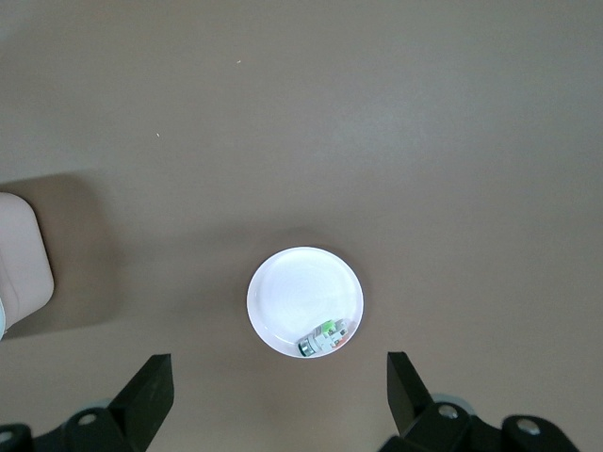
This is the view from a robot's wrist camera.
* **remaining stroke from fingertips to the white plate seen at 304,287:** 0.415 metres
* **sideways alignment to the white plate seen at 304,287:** right 0.016 metres
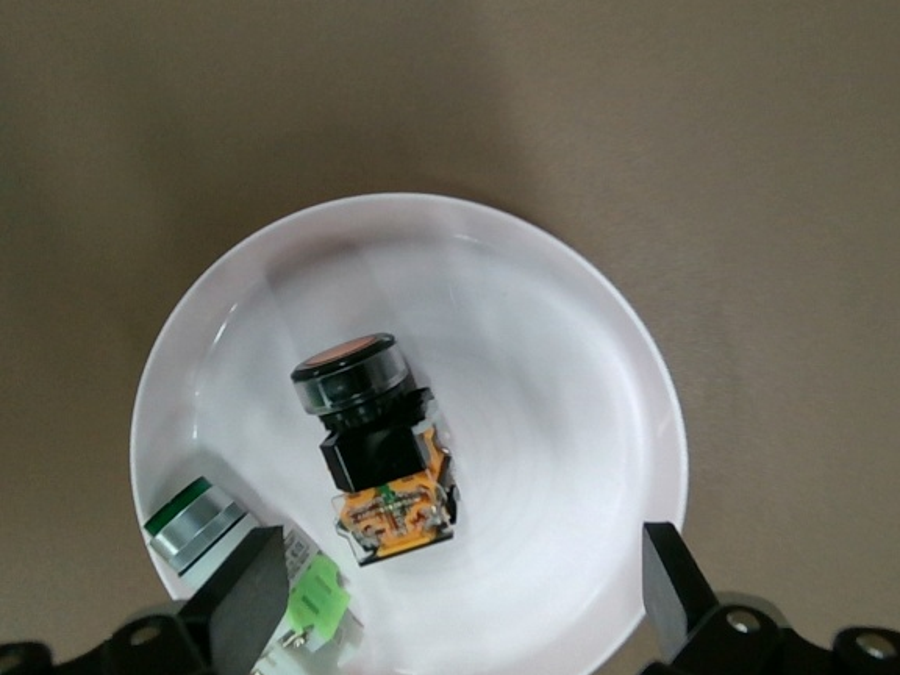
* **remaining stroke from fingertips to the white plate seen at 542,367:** 0.048 metres
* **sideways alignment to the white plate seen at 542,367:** right 0.025 metres
